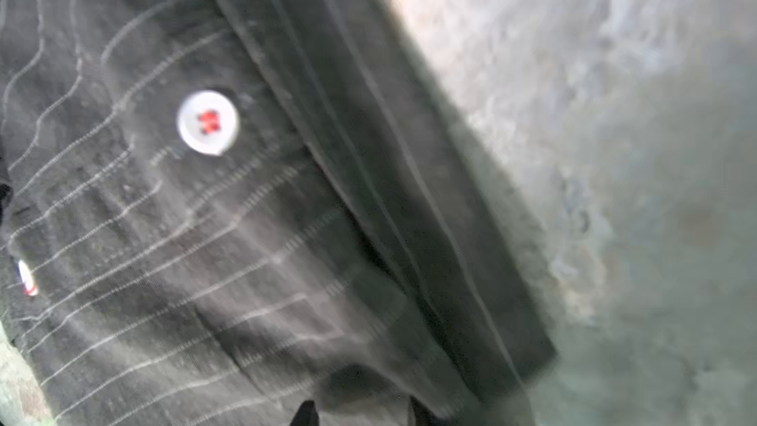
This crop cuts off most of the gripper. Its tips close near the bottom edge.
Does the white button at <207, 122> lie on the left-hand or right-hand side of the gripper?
Left.
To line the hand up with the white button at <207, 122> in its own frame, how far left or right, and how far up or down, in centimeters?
Left 3.4 cm, up 7.0 cm.
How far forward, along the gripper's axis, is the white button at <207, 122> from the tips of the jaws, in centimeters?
1.9 cm.
